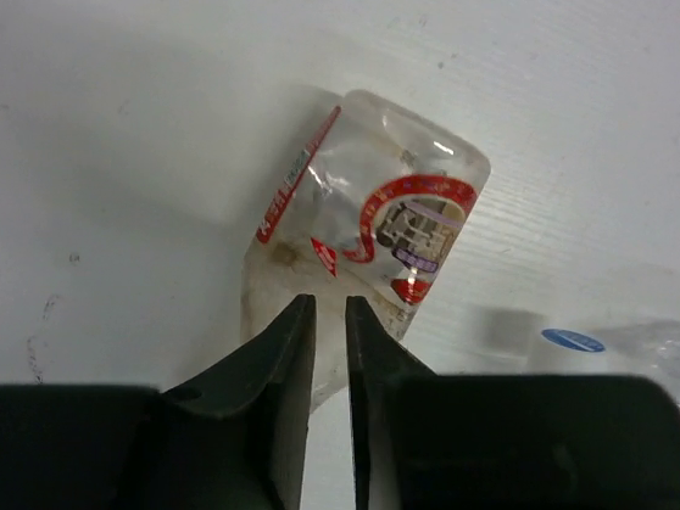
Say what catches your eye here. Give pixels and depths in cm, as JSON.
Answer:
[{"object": "red-capped bottle", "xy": [382, 217], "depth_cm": 16.0}]

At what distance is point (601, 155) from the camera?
212mm

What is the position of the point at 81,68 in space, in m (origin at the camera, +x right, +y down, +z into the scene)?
(-0.095, -0.068, 0.174)

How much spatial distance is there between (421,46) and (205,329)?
14.6cm

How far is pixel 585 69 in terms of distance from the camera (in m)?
0.203

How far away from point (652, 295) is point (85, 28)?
274 millimetres

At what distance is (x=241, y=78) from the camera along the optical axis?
0.182 m

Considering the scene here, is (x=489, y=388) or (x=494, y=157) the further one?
(x=494, y=157)

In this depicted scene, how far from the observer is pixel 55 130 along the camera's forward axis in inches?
6.95

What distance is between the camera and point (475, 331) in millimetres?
220

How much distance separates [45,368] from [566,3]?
0.263m

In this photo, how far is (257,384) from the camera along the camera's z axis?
0.080m

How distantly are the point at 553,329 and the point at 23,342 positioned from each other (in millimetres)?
232

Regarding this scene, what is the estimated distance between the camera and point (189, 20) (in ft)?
0.577

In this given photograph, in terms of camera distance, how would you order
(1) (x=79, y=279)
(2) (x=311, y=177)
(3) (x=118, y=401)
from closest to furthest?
(3) (x=118, y=401)
(2) (x=311, y=177)
(1) (x=79, y=279)

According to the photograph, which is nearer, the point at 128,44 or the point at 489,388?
the point at 489,388

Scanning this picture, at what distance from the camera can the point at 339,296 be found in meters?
0.168

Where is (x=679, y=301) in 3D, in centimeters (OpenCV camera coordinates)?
(17.2, 2.3, 23.5)
